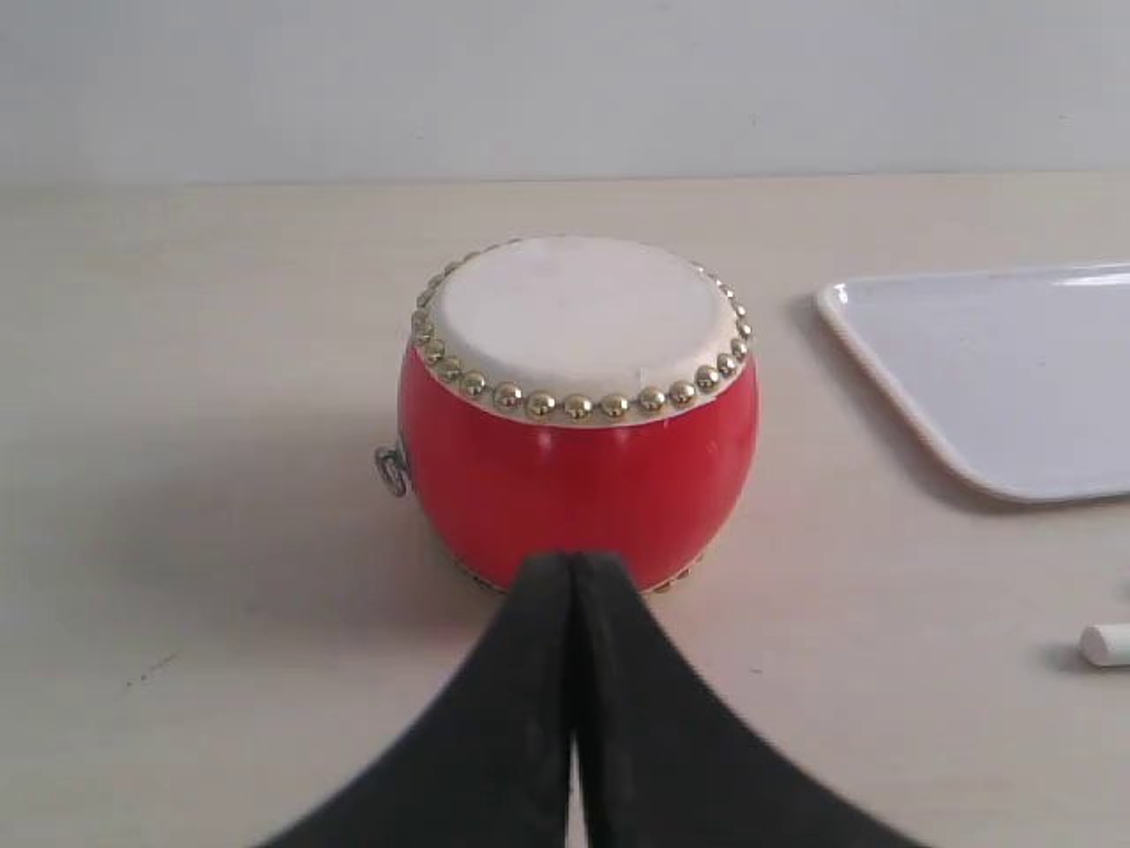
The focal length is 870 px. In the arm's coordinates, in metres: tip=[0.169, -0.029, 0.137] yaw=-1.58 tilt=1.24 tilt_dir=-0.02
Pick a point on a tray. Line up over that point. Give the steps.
Tray: at (1007, 370)
Where the gripper would land: below the image
Gap right in the image ≈ 0.244 m
Gap up in the image ≈ 0.295 m
Image right, in the arm's axes = (cos(yaw), sin(yaw)) = (cos(-1.58), sin(-1.58)) = (-0.009, -1.000)
Image up, in the arm's axes = (-sin(yaw), cos(yaw)) = (1.000, -0.009)
Move = gap right × image right + gap up × image up = 0.244 × (-0.009, -1.000) + 0.295 × (1.000, -0.009) = (0.293, -0.247) m
Goal = tip + move = (0.169, -0.029) + (0.293, -0.247) = (0.462, -0.276) m
Length of the move = √(0.293² + (-0.247)²) = 0.383 m
Lined up to begin with (within 0.02 m)? 0.383 ≥ 0.02, so no
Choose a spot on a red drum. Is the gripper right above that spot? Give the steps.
Red drum: at (581, 416)
Where the gripper would land: below the image
Gap right in the image ≈ 0.009 m
Gap up in the image ≈ 0.131 m
Image right, in the arm's axes = (cos(yaw), sin(yaw)) = (cos(-1.58), sin(-1.58)) = (-0.009, -1.000)
Image up, in the arm's axes = (-sin(yaw), cos(yaw)) = (1.000, -0.009)
Move = gap right × image right + gap up × image up = 0.009 × (-0.009, -1.000) + 0.131 × (1.000, -0.009) = (0.131, -0.010) m
Goal = tip + move = (0.169, -0.029) + (0.131, -0.010) = (0.300, -0.039) m
Length of the move = √(0.131² + (-0.010)²) = 0.131 m
Lined up (within 0.02 m)? 0.131 ≥ 0.02, so no
